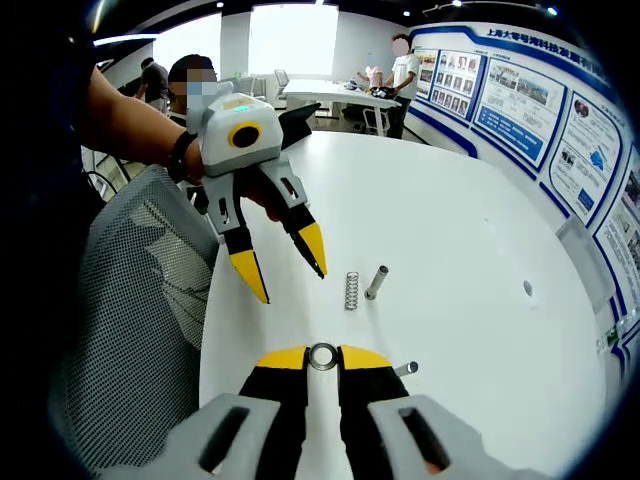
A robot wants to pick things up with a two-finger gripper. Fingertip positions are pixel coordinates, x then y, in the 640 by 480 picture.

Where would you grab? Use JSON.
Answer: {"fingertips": [[358, 277], [393, 290]]}

